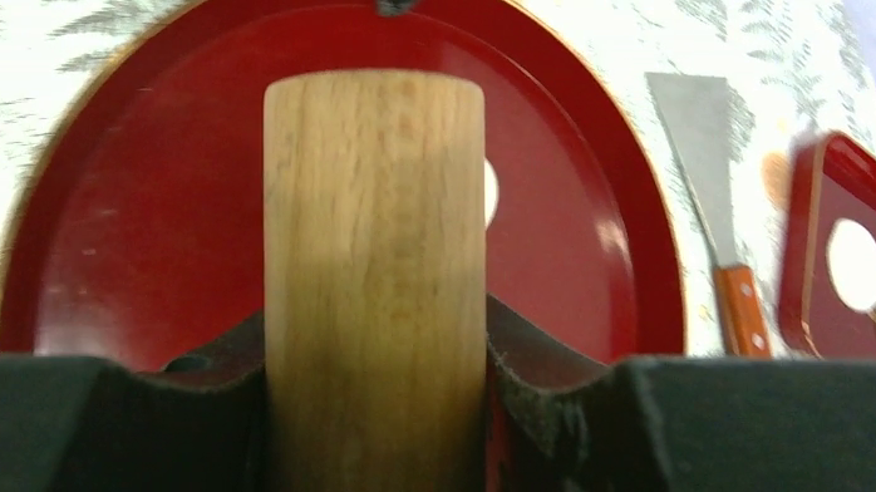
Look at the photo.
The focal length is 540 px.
Q1. depth from camera for the dough seen at (854, 254)
1: 26 cm 2: 12 cm 3: 17 cm 4: 40 cm
A1. 4

Q2. The dough seen at (854, 254), left of the hand or right of it?
1: right 2: left
A2. 1

Q3. Distance-wise, which is closer to the fingertips: the smooth wooden rolling pin seen at (373, 131) or the red plate seen at (133, 279)?
1: the smooth wooden rolling pin 2: the red plate
A3. 1

